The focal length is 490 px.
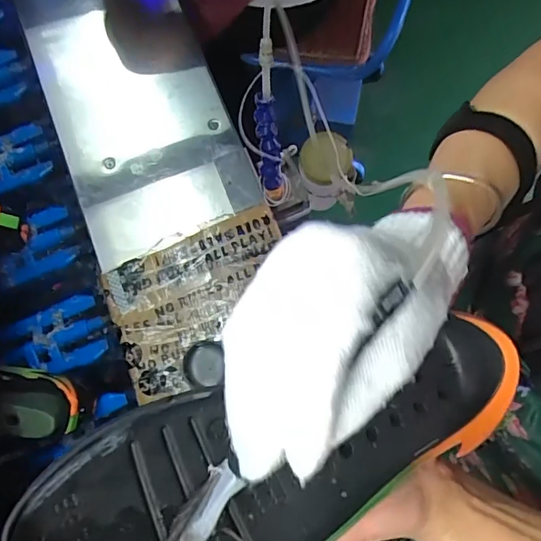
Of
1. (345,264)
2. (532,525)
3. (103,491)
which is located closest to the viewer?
(345,264)

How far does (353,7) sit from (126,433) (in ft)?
3.45

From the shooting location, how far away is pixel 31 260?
0.68 m

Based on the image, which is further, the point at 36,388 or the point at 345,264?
the point at 36,388

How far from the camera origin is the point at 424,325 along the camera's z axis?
8.74 inches

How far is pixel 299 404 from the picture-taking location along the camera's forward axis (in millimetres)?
198

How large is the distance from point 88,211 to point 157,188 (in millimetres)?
98

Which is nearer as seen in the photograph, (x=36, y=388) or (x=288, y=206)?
(x=36, y=388)

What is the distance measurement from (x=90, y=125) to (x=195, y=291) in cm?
94.8

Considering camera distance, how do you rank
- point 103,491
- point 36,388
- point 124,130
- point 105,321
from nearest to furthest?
point 103,491, point 36,388, point 105,321, point 124,130

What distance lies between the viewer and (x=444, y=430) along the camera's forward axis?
0.936ft

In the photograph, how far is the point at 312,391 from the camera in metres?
0.20

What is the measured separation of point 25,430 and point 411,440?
0.41 m

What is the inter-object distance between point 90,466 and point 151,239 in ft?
1.52

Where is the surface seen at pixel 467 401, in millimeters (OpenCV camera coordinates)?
(118, 78, 290)

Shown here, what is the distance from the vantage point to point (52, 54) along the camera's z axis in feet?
3.94

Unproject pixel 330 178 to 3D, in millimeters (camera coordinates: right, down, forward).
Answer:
(88, -134, 710)

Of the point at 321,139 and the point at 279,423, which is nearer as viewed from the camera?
the point at 279,423

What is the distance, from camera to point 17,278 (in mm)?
668

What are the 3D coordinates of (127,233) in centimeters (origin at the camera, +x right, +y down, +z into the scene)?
(-19.4, -5.0, 65.9)

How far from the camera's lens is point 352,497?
26.3 cm

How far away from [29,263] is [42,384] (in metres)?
0.19

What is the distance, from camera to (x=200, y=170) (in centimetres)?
67.4
